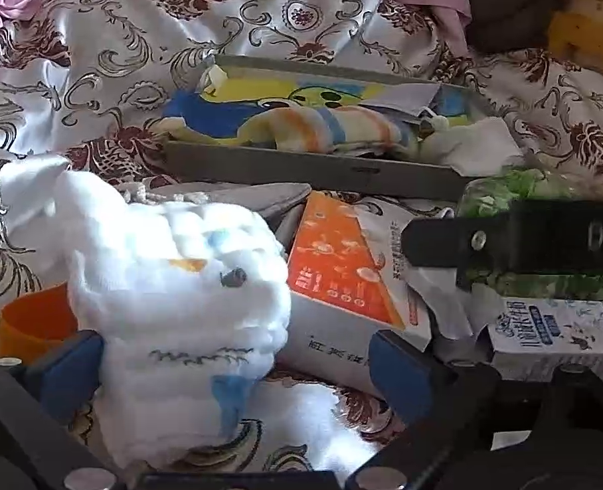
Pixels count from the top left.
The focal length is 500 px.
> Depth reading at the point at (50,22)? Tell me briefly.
It's 56.8 centimetres away.
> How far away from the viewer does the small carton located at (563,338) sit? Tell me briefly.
Close to 25.6 centimetres.
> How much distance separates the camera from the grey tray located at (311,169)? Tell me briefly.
The depth is 41.4 centimetres.
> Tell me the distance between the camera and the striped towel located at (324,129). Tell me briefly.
About 40.8 centimetres from the camera.
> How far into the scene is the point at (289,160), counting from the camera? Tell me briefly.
Approximately 41.0 centimetres.
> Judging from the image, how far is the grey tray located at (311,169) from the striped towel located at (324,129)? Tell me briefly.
Somewhere around 3.5 centimetres.
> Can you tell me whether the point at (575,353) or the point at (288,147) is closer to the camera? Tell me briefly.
Should be the point at (575,353).
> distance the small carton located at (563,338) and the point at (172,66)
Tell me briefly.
Straight line: 52.9 centimetres.
